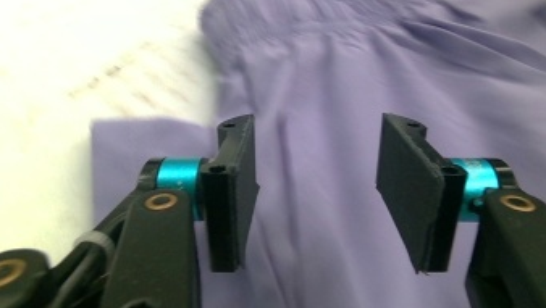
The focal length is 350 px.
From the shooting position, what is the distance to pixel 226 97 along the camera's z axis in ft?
0.548

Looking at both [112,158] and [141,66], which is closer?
[112,158]

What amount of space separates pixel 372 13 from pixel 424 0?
47 millimetres

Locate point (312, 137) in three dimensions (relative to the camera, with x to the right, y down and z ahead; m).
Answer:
(0.019, -0.008, 0.165)

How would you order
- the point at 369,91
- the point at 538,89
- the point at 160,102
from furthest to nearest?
1. the point at 538,89
2. the point at 369,91
3. the point at 160,102

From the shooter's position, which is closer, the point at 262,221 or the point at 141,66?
the point at 262,221

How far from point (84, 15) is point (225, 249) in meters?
0.156

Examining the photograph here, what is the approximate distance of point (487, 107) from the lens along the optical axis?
19.7cm

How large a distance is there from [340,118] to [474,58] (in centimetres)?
11.1

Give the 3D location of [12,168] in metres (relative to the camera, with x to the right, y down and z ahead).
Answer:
(-0.097, 0.005, 0.134)

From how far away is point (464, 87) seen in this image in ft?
0.667

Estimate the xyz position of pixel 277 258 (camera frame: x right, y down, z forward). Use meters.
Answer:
(0.001, 0.035, 0.120)

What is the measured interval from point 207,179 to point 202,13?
14.1 cm

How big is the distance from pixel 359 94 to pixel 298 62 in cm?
3.7

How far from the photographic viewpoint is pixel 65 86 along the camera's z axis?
0.155 meters

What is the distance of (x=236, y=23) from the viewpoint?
0.614 ft

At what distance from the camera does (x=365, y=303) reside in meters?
0.118

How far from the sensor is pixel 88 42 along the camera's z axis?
0.168 m

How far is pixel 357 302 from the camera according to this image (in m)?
0.117

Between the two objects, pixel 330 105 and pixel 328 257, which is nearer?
pixel 328 257

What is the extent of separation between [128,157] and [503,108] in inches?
7.83

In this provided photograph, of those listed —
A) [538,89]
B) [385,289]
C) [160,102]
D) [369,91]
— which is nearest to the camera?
[385,289]

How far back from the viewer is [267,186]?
0.466 feet
